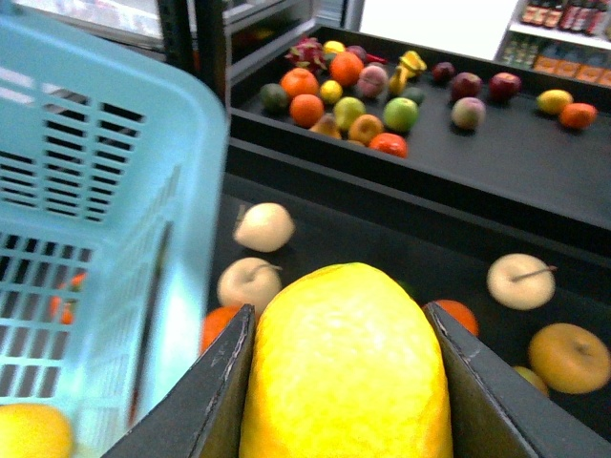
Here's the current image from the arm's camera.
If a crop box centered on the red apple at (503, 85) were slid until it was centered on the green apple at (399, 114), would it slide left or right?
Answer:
Left
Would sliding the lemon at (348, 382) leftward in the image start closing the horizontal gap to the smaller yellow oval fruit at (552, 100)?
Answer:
No
